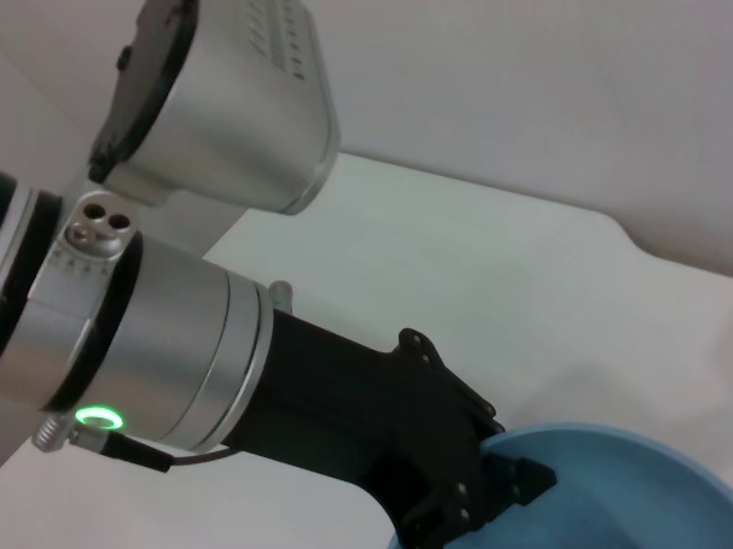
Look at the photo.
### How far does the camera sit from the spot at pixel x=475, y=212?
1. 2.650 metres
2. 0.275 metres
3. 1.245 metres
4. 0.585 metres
4

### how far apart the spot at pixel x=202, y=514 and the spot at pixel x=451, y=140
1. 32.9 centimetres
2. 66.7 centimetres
1

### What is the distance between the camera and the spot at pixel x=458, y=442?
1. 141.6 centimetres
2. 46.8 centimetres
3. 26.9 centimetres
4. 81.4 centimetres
3

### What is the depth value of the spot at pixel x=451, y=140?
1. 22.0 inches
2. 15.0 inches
1

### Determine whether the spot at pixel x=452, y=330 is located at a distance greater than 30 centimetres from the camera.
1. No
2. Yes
2

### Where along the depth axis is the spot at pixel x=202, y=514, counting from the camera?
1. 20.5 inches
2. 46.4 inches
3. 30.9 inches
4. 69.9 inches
1

